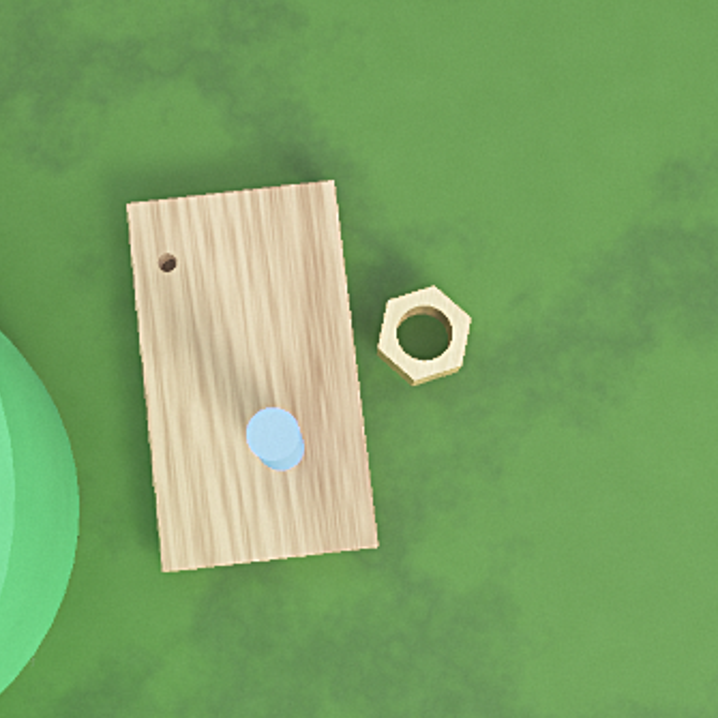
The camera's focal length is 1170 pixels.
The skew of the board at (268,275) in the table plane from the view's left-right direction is 83°.
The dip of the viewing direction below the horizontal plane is 81°.
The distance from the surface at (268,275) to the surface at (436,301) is 5 cm.
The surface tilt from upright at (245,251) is 90°.
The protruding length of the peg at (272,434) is 4 cm.
